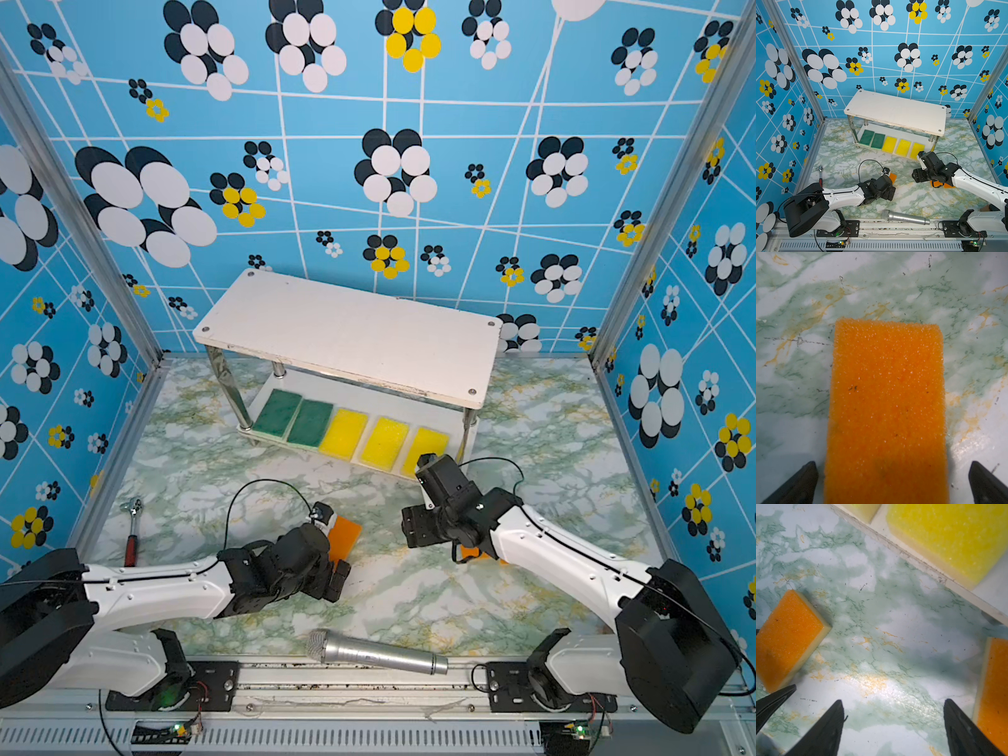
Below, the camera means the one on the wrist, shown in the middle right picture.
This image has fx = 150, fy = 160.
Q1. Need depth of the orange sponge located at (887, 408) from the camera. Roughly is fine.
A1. Approximately 92 mm.

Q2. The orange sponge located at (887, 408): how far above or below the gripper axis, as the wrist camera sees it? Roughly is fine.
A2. Nudge it 33 mm up.

